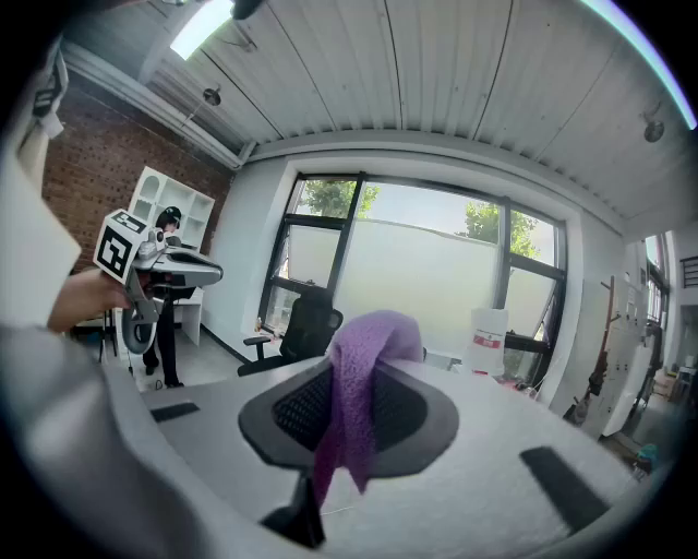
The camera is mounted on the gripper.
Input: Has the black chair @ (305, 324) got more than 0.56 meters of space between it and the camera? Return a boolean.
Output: True
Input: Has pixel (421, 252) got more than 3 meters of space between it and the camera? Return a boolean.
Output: False
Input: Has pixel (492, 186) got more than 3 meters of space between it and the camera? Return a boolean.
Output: False
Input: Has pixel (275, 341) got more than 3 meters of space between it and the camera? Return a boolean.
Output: False
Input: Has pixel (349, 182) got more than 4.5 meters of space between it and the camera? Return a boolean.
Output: False
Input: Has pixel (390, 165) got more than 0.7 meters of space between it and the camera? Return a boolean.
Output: True
